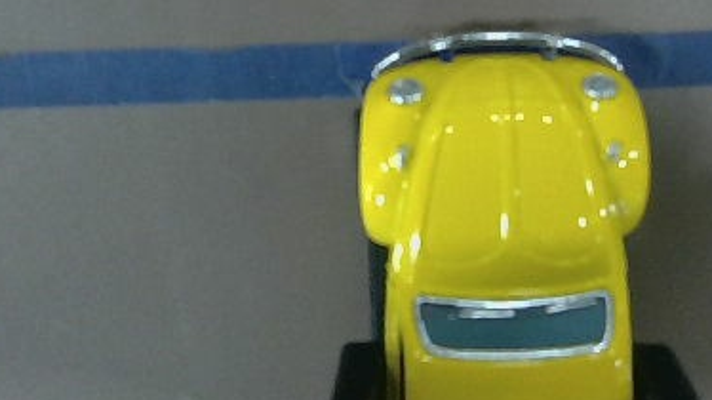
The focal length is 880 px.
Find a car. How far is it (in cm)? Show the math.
Position in the image: (509, 208)
Edges: (383, 282), (627, 282)
Size in the image = 627 − 383 = 244 px
Actual size ≈ 3.9 cm
Depth = focal length × actual size ÷ size in the image = 880 × 3.9 ÷ 244 = 14.1 cm
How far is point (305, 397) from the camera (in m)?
0.17
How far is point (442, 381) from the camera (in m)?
0.14
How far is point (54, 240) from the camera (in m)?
0.17
